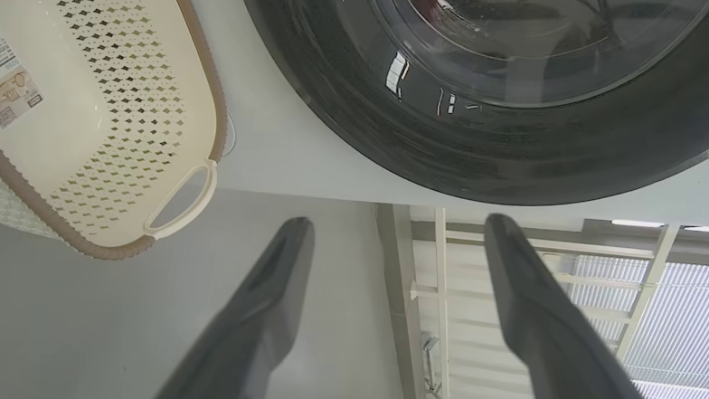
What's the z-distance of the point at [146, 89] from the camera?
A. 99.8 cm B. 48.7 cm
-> B. 48.7 cm
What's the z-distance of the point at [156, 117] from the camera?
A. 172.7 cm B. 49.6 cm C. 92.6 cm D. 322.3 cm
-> B. 49.6 cm
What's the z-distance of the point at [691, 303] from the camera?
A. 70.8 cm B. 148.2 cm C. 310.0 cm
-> B. 148.2 cm
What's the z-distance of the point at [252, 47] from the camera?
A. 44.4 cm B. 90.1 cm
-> A. 44.4 cm
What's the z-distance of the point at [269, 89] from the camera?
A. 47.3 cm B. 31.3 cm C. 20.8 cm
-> A. 47.3 cm
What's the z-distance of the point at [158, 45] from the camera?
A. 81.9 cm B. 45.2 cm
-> B. 45.2 cm
